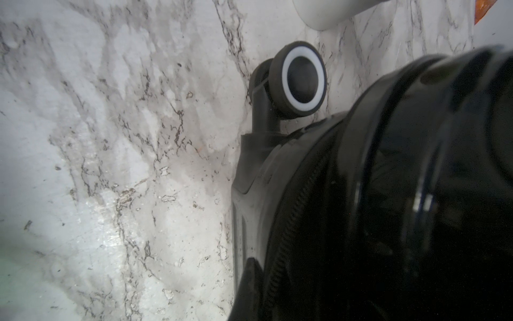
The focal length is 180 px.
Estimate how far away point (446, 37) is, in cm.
29.9
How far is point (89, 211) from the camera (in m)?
0.138
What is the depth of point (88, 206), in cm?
13.7
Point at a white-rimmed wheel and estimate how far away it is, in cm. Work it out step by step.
Position in the image: (298, 81)
Edges: (269, 85), (326, 73)
Span in the image = √((326 - 269)² + (85 - 73)²) = 58 px
Actual span ≈ 4.6 cm
Depth = focal length × actual span / span in the image = 180 × 4.6 / 58 = 14.3 cm
